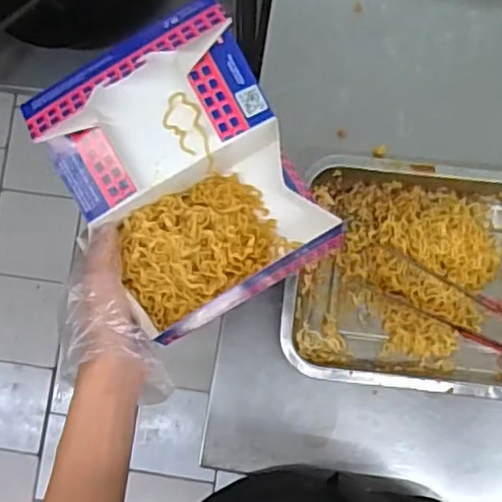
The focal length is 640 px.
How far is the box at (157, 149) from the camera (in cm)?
52.6
